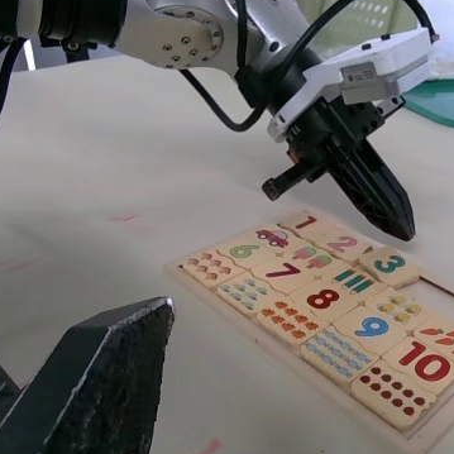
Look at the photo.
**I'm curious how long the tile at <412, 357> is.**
3.5 centimetres, roughly.

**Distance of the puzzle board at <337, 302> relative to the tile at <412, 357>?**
About 5.8 centimetres, straight-line.

